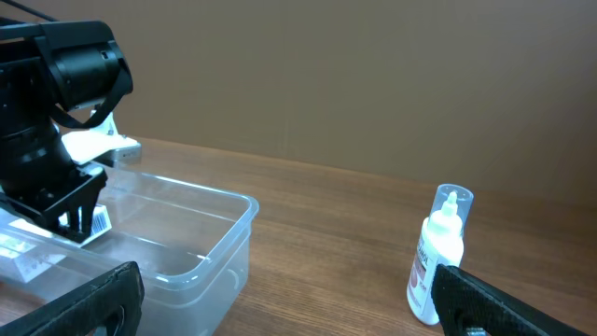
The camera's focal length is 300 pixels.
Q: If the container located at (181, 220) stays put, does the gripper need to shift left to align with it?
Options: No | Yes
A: Yes
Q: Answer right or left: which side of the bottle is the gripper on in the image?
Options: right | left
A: left
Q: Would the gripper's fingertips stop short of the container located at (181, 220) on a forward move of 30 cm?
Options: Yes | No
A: No
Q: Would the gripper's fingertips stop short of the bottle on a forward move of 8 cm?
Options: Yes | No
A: Yes
